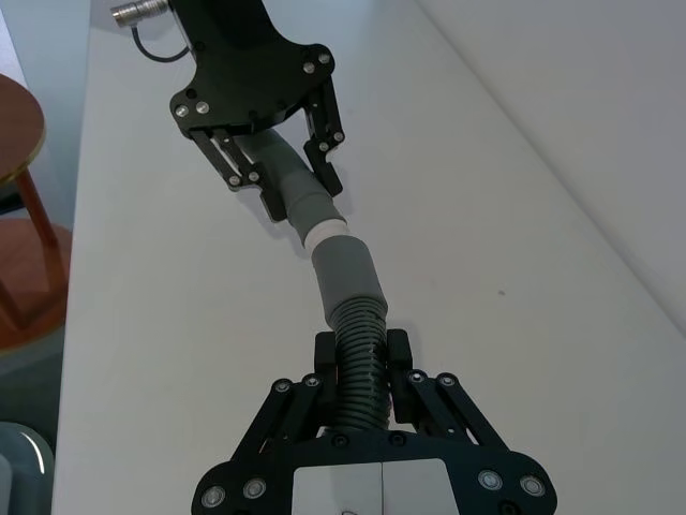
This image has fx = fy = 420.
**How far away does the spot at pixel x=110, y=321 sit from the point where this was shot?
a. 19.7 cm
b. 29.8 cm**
b

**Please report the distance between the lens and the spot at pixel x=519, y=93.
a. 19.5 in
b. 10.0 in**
a

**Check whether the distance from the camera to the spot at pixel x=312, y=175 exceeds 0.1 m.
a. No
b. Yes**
b

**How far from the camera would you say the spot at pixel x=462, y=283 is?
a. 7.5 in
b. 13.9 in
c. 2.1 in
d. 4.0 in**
b

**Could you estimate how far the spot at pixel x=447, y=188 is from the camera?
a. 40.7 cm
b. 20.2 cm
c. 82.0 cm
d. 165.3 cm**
a

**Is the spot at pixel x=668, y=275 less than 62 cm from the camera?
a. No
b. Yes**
b

